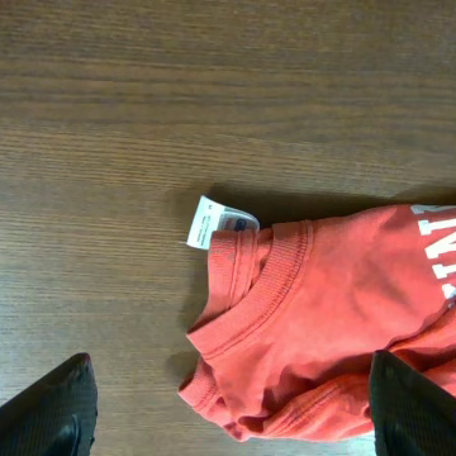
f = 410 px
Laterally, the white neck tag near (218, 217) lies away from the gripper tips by 9 millimetres left.
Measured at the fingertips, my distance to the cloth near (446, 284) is 195 millimetres.
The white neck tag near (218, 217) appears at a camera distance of 228 millimetres.
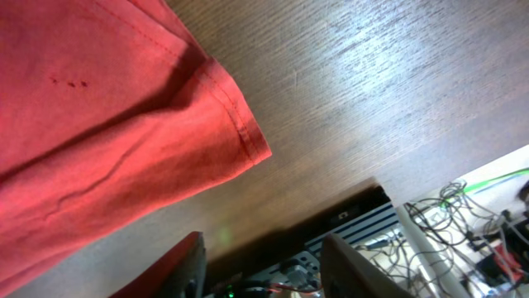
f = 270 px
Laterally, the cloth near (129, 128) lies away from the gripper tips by 78 millimetres left.
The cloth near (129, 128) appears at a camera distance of 157 millimetres.
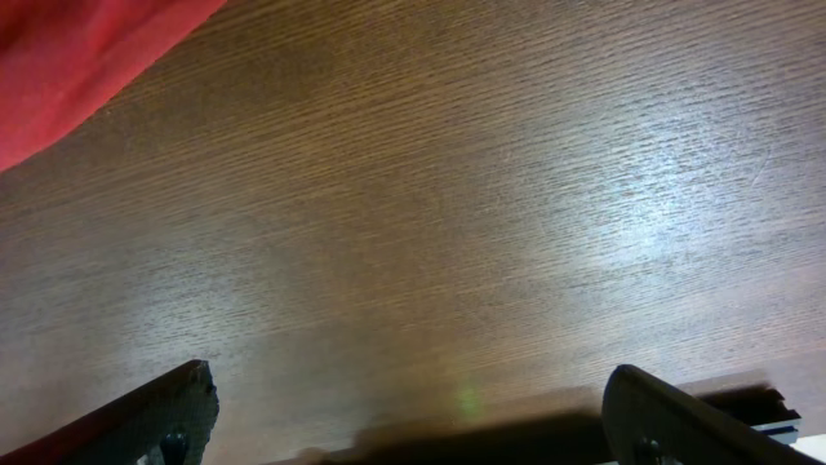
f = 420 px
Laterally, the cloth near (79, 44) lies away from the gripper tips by 129 millimetres left.
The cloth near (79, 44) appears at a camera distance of 161 millimetres.
